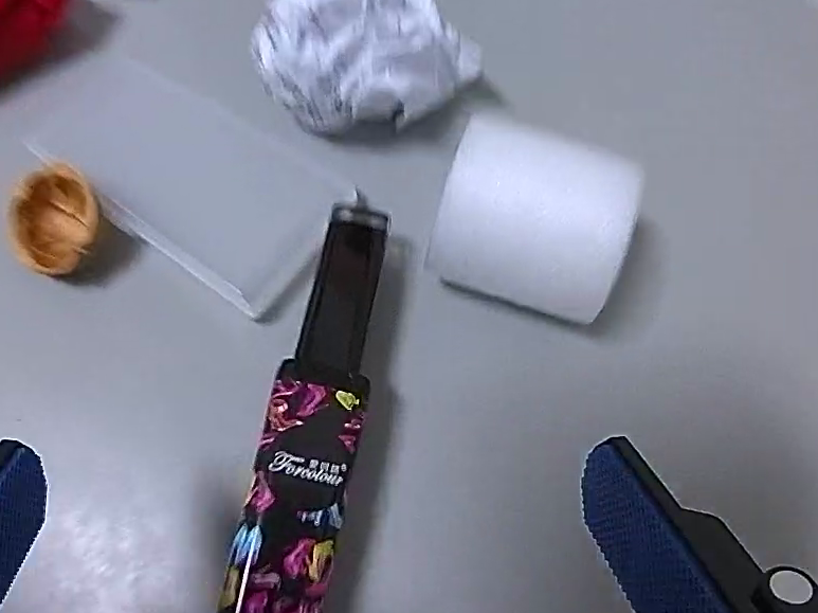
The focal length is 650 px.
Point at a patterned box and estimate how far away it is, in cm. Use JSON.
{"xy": [289, 526], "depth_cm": 13.3}
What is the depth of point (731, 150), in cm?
18.9
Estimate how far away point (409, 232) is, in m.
0.186
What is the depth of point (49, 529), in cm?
15.6
